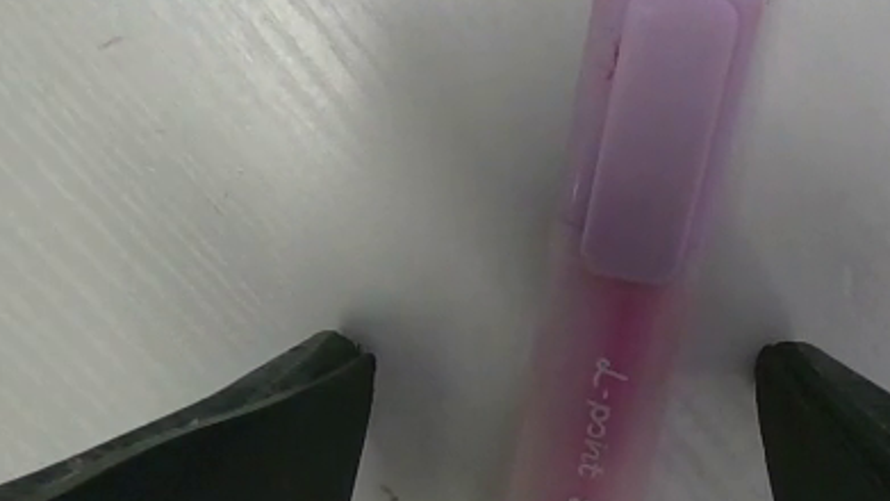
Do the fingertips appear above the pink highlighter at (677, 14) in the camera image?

No.

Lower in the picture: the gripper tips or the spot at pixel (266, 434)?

The spot at pixel (266, 434).

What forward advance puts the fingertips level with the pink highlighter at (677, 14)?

1.7 centimetres.

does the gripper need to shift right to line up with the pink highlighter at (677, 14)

Yes.

